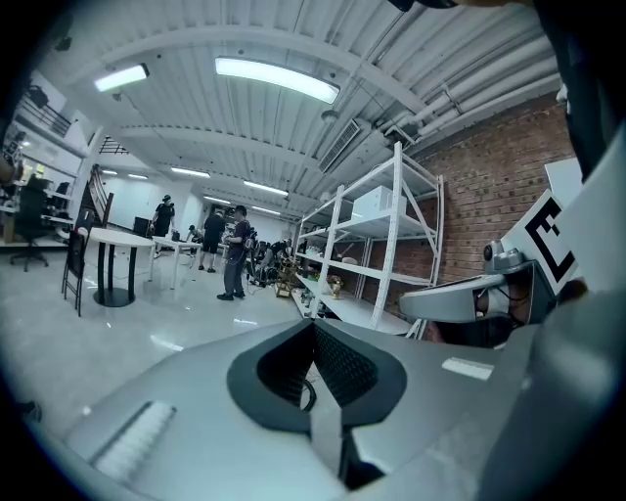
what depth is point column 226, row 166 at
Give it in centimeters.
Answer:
344.5cm
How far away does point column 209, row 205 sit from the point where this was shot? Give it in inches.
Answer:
203.7in
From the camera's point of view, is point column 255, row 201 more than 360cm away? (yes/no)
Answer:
yes
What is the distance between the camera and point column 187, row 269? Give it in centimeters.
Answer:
301.0cm
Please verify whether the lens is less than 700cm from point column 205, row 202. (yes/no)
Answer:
yes
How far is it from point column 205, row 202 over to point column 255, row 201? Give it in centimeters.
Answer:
209.7cm
